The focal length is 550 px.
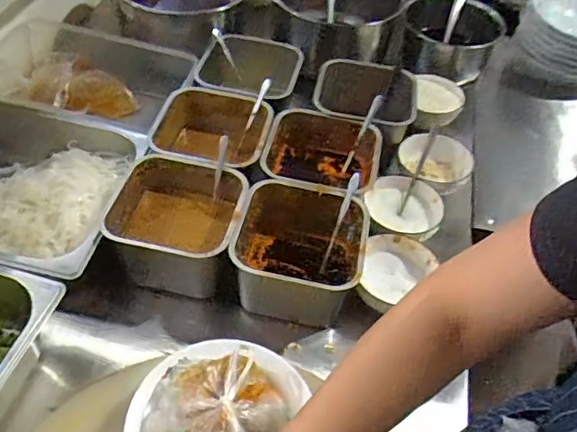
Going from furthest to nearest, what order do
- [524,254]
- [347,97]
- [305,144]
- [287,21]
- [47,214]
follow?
[287,21], [347,97], [305,144], [47,214], [524,254]

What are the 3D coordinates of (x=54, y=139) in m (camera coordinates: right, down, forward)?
(-0.347, -0.114, 0.816)

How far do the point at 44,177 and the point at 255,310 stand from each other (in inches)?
13.72

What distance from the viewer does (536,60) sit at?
111.3 cm

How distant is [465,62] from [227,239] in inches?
26.92

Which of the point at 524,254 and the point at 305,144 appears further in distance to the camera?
the point at 305,144

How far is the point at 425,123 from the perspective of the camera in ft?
3.101

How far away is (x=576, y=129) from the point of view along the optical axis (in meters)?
1.131

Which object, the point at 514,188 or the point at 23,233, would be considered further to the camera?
the point at 514,188

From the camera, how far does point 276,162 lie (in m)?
0.871

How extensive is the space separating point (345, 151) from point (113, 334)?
0.435 m

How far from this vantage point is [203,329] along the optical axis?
732mm

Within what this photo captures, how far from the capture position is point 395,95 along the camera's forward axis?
0.948 m

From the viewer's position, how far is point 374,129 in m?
0.842

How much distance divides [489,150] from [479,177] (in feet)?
0.319

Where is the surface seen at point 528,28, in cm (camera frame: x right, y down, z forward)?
(47.4, -37.0, 109.0)

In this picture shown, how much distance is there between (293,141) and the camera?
0.859m

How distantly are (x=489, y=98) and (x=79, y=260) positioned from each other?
0.836m

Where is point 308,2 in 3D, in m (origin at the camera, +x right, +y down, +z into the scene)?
(0.041, -0.442, 1.139)

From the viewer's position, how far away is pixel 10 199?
0.742 metres

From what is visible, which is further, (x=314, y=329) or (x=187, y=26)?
(x=187, y=26)

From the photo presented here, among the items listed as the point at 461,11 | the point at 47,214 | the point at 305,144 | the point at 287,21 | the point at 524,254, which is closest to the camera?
the point at 524,254

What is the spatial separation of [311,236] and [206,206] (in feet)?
0.496
